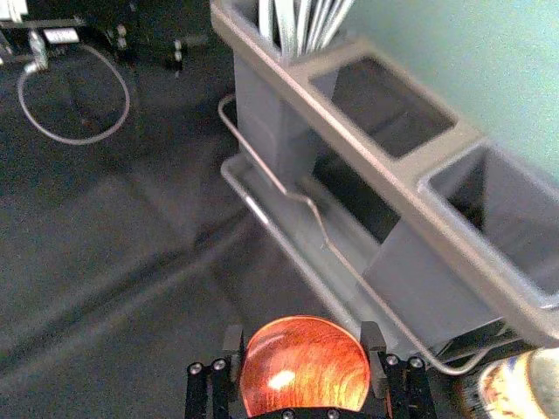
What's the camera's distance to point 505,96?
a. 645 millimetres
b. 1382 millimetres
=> a
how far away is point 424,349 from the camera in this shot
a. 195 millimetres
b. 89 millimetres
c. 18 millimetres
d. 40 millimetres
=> a
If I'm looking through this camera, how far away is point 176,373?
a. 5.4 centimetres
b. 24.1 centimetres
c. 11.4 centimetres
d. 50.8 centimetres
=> b
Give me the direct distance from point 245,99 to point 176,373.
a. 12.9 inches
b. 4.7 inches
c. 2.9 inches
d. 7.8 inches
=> d
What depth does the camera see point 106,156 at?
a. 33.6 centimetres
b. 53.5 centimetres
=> a
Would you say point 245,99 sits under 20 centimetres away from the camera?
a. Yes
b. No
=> b
